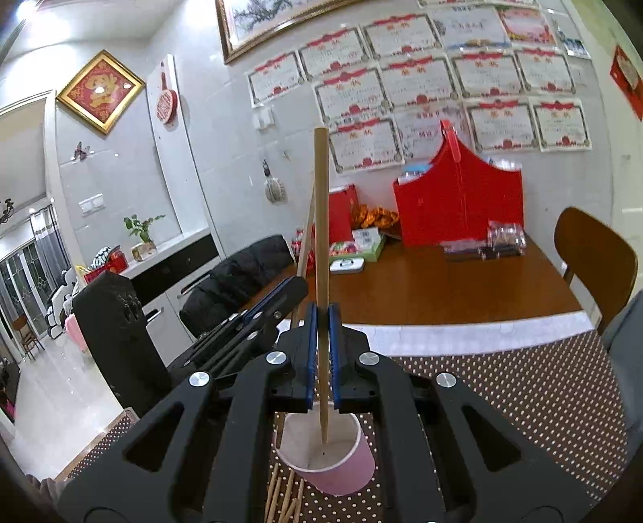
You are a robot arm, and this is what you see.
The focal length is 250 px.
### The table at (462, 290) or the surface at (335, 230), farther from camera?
The surface at (335, 230).

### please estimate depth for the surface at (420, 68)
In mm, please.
About 659 millimeters.

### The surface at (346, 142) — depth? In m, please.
About 0.896 meters.

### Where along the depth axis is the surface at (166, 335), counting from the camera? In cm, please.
About 103.3 centimeters.

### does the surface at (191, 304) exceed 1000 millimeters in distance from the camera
No.

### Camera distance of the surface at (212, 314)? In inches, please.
About 26.0 inches.

